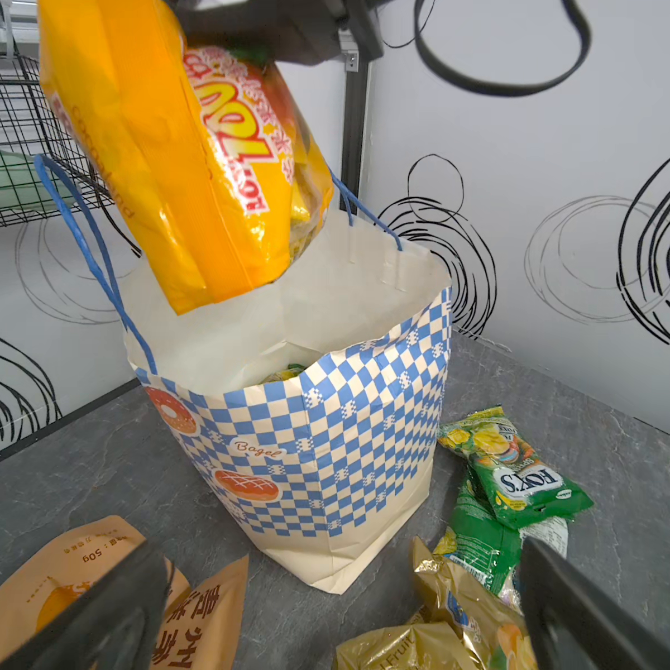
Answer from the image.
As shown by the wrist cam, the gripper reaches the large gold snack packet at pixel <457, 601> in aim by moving down.
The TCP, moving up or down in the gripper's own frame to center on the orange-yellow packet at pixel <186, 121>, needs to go 9 centimeters up.
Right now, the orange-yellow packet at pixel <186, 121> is 15 centimeters from the gripper tips.
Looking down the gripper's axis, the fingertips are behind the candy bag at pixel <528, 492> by 24 centimeters.
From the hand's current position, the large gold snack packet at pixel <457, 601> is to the right.
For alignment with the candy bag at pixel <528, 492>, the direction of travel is right.
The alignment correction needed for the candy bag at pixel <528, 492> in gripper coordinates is 21 centimeters right and 24 centimeters down.
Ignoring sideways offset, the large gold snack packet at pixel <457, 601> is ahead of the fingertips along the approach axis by 13 centimeters.
